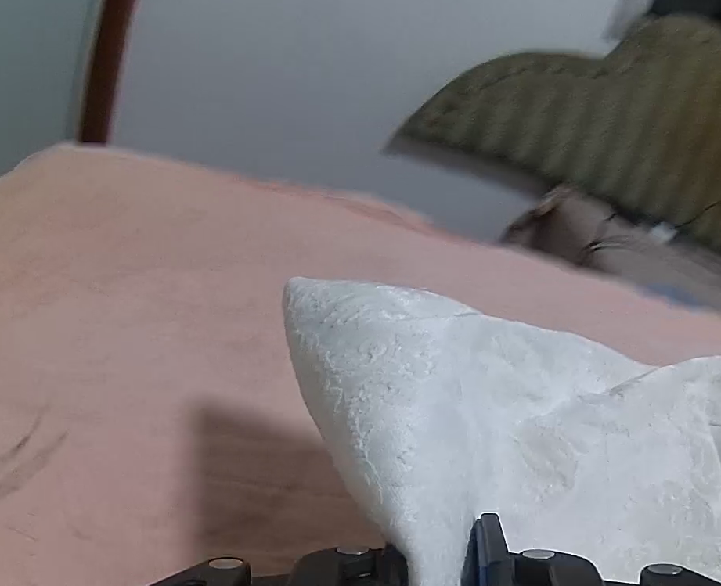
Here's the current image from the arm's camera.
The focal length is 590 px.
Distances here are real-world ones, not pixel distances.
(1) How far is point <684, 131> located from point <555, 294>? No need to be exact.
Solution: About 94 cm
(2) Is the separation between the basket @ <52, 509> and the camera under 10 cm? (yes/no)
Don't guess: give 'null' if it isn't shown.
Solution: null
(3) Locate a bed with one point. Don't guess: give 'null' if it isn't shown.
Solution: <66, 334>
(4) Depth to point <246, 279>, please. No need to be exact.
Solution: About 38 cm
